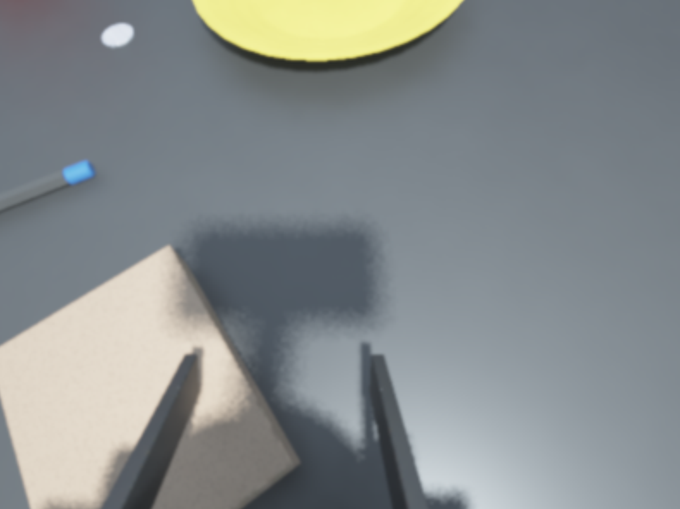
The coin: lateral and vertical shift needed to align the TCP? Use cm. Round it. Left 13 cm, up 15 cm.
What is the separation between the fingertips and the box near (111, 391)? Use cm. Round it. 7 cm.
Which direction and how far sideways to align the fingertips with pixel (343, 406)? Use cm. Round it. Right 2 cm.
